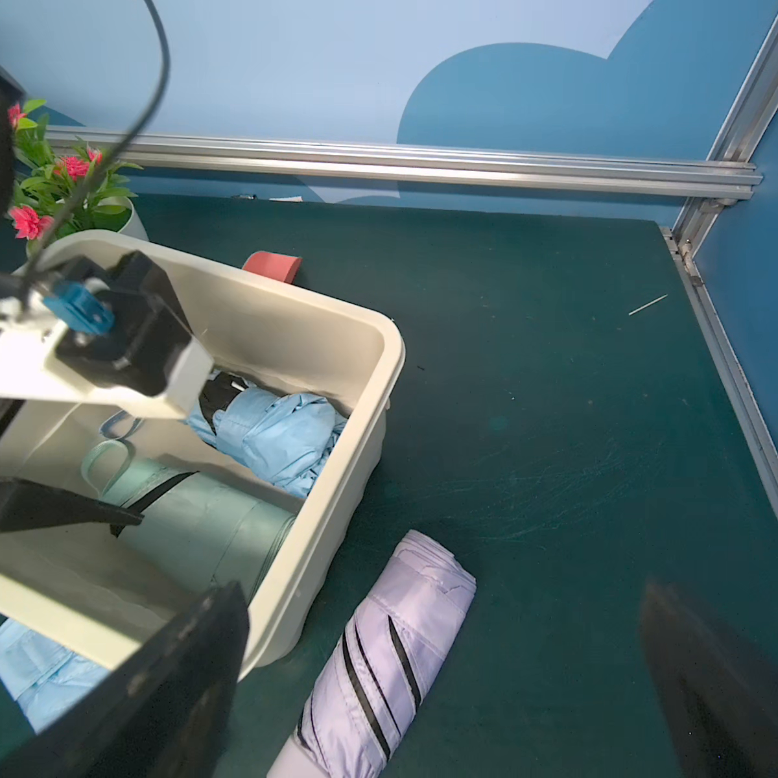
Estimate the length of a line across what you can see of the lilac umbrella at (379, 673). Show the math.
Real span ≈ 6.6 cm
Edges: (333, 649), (424, 698)
Apparent span = √((424 - 333)² + (698 - 649)²) = 103 px
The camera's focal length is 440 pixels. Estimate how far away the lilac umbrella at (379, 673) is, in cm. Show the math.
Distance = focal length · real span / apparent span = 440 · 6.6 / 103 = 28.2 cm
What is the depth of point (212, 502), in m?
0.337
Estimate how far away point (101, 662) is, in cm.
18.3
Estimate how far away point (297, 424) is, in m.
0.345
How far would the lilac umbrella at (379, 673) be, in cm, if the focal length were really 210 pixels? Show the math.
Distance = focal length · real span / apparent span = 210 · 6.6 / 103 = 13.5 cm
